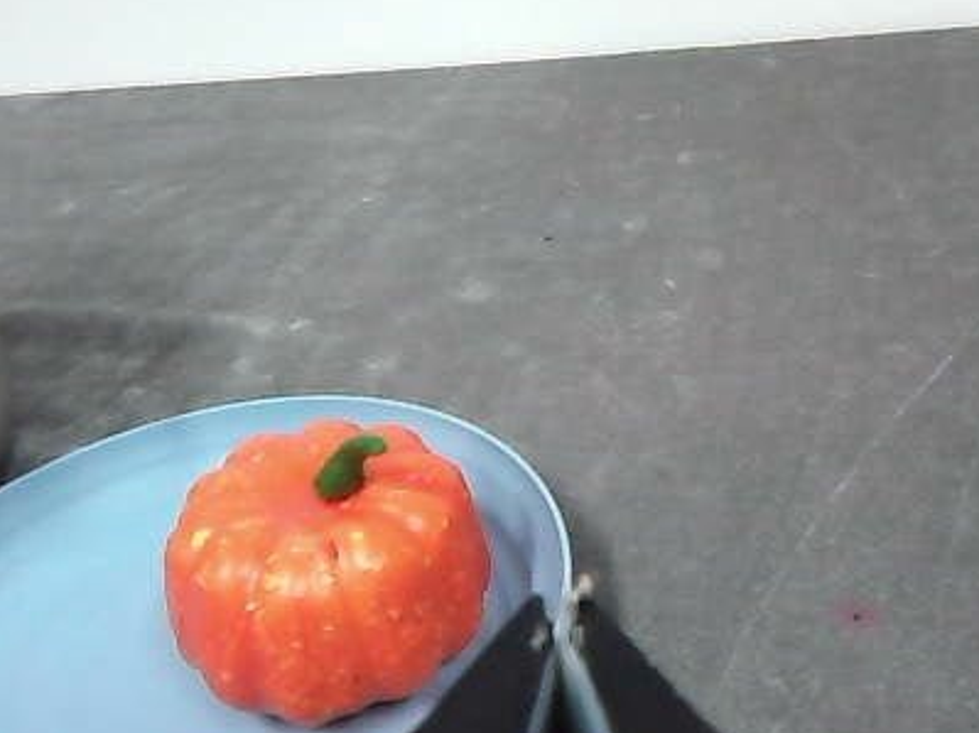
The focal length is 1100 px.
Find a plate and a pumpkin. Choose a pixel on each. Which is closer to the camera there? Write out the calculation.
Plate: at (25, 663), depth ≈ 31.5 cm
Pumpkin: at (327, 574), depth ≈ 25.6 cm
Compare the depths: 25.6 < 31.5
Closer: pumpkin
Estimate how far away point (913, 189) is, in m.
0.516
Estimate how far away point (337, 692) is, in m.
0.264
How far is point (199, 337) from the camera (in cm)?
47.9
